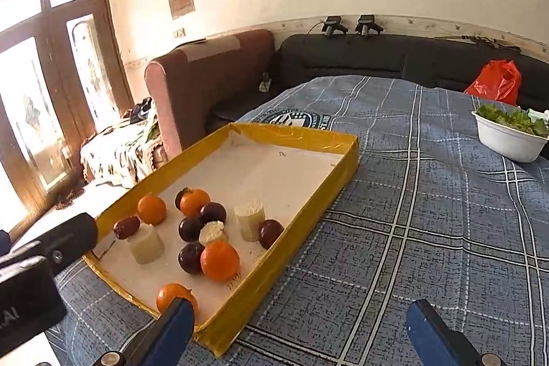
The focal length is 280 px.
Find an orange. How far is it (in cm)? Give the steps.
Position in the image: (218, 260)
Opposite edges: (220, 241), (220, 281)
Size in pixels = 281 - 241 = 40 px
True size ≈ 3.5 cm
Depth = focal length * true size / size in pixels = 280 * 3.5 / 40 = 24.5 cm
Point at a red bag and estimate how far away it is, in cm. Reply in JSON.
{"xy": [500, 79], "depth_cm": 79.7}
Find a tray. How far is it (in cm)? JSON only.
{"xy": [295, 169], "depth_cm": 38.1}
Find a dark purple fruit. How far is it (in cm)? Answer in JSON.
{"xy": [188, 258], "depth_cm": 23.7}
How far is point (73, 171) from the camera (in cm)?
226.9
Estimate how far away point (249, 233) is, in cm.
27.4
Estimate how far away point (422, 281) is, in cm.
22.4
